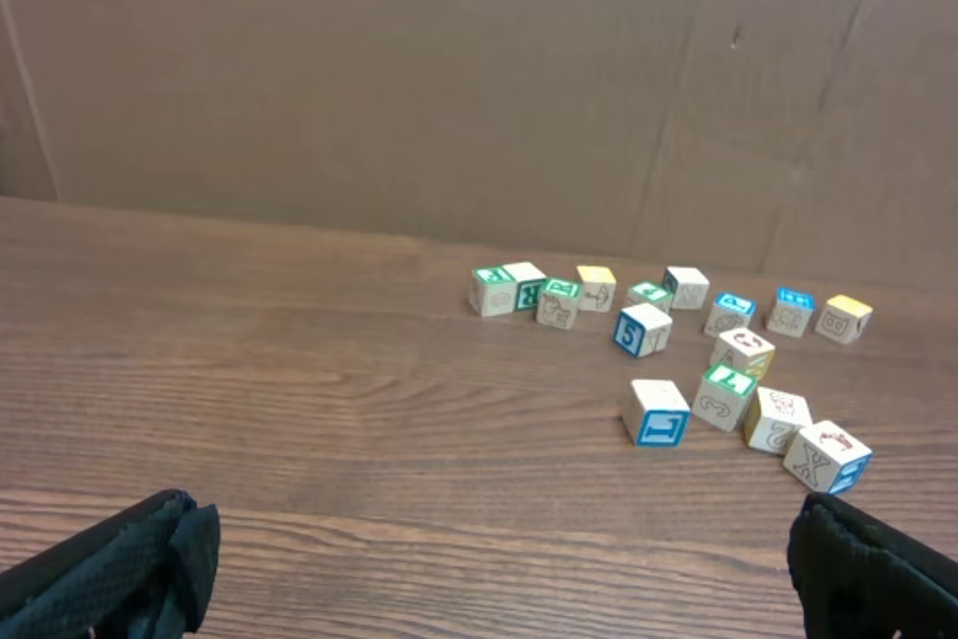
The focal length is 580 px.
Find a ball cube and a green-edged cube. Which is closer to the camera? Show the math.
Ball cube: at (829, 455), depth ≈ 33.4 cm
Green-edged cube: at (557, 311), depth ≈ 47.8 cm
Comparison: 33.4 < 47.8
Closer: ball cube
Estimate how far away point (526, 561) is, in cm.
28.4
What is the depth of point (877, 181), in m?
0.583
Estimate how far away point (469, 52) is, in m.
0.543
